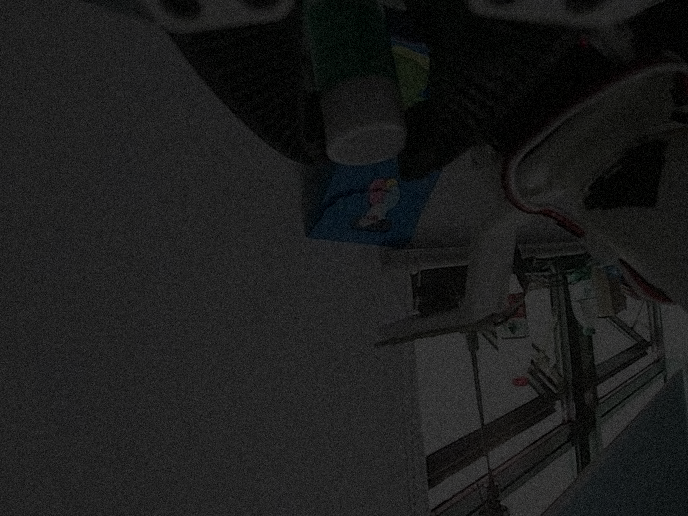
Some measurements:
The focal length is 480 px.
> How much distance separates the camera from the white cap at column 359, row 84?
About 11.4 cm.
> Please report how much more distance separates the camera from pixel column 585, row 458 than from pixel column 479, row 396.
About 40.4 cm.
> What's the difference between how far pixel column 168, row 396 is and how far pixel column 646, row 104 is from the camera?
About 35.2 cm.
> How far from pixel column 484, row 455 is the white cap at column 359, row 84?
About 127.0 cm.
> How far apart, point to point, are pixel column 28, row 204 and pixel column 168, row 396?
About 21.6 cm.
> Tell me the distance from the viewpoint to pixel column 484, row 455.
About 120.5 cm.
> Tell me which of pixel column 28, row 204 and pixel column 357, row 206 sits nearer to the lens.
Pixel column 28, row 204.
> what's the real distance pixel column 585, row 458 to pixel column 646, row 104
About 172.1 cm.
